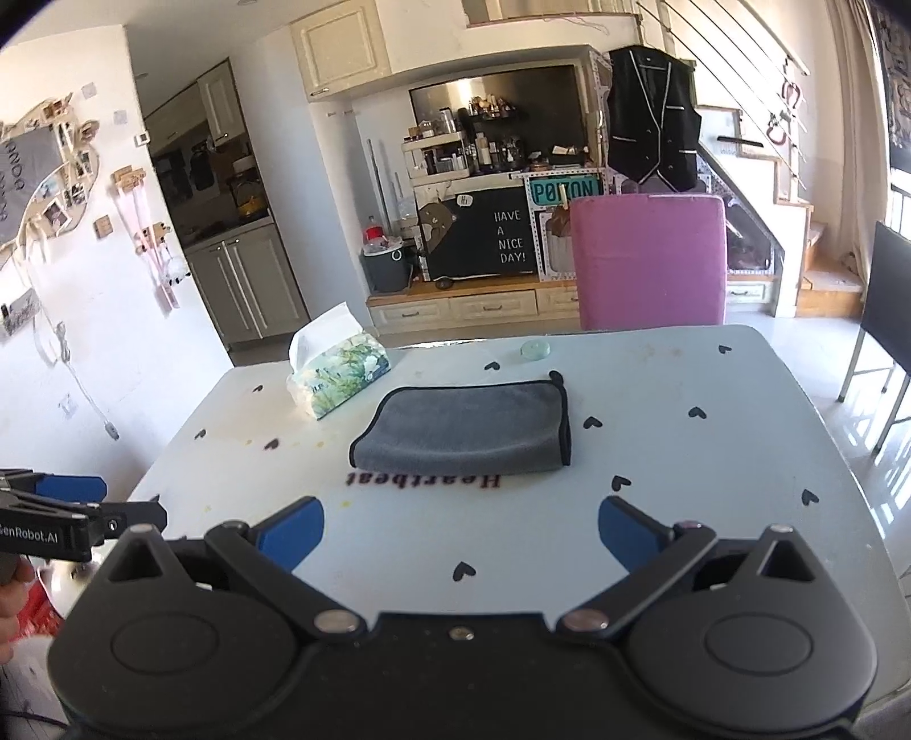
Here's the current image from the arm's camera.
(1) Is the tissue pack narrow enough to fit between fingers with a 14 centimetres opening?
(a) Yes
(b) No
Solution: a
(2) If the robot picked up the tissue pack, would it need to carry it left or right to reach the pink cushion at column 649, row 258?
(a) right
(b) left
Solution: a
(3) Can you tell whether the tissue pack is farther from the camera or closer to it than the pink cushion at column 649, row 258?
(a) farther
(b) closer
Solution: b
